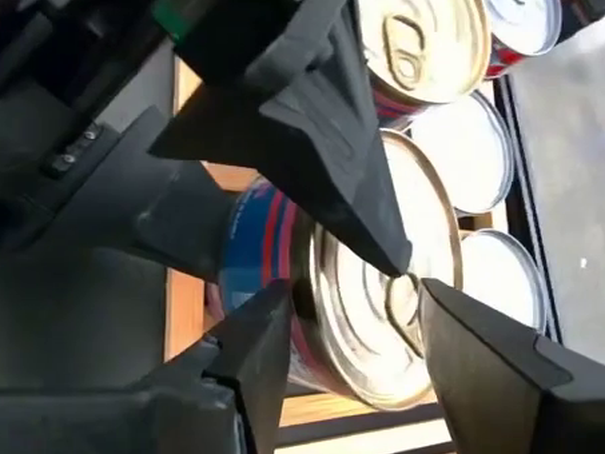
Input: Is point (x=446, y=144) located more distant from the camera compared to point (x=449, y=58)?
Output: yes
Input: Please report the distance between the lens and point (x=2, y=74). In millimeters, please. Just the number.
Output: 71
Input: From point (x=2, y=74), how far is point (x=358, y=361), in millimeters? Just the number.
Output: 104
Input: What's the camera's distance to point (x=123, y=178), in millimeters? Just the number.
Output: 128
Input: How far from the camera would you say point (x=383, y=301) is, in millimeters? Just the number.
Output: 131
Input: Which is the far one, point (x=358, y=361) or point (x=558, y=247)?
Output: point (x=558, y=247)
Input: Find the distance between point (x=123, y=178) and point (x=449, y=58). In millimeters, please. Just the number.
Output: 136
